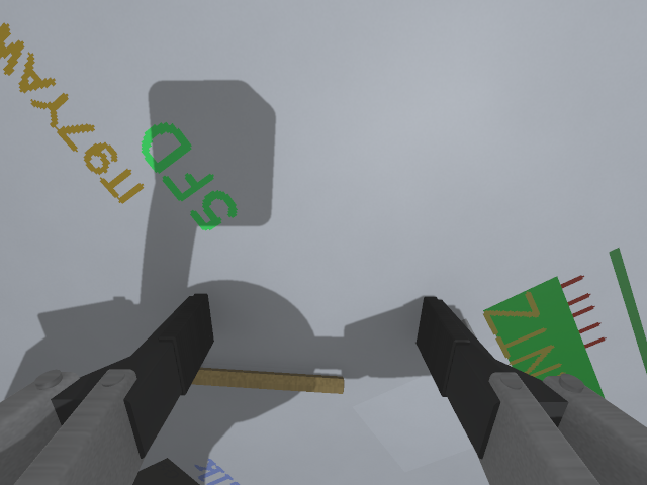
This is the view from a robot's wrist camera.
### i need the depth for point (430,347)
Report lengths in m. Round it. Reply in plain English.
0.10 meters from the camera.

### Tell me by how much point (8,381) is farther from the camera than point (162,100). Report lengths in m. Round it. Reply in plain English.
Point (8,381) sits 0.04 meters further back.

### How far off is point (591,317) from point (8,381), in m? Round it. Reply in plain English.
Looks like 0.26 meters.

